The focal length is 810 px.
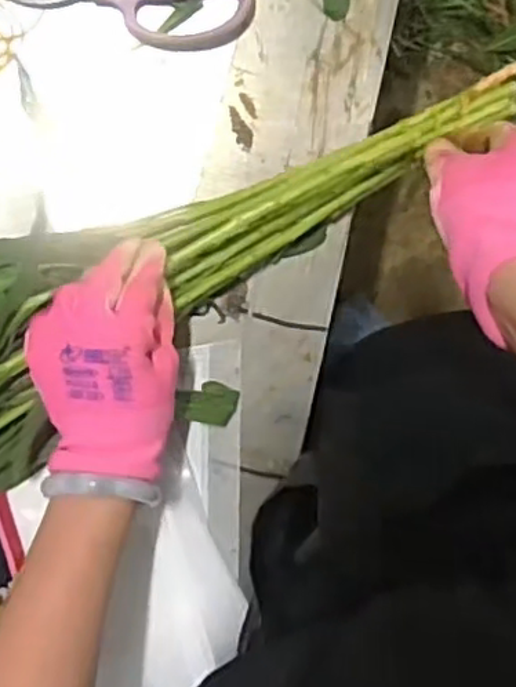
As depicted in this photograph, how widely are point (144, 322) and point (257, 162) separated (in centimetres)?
14.3

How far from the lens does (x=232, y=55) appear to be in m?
0.507

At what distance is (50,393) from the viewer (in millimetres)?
456

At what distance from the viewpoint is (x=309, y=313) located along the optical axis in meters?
0.536

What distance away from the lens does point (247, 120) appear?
0.514 metres

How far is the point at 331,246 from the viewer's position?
1.741 ft

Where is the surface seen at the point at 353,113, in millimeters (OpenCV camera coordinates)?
(60, -148, 520)

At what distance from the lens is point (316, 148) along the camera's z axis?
1.702ft

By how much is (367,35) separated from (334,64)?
0.029 meters

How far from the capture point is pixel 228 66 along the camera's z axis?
1.667 ft

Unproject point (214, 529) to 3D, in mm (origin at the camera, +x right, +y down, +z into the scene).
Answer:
(-31, 117, 539)

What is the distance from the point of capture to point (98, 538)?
436 mm

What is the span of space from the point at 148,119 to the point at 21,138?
8.5cm

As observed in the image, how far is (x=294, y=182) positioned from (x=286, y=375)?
0.127 m

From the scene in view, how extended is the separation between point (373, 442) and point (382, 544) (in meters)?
0.110

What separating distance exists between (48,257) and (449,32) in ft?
3.128

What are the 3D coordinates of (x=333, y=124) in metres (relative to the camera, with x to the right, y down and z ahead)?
(0.046, -0.141, 0.519)

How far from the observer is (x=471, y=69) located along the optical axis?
48.66 inches
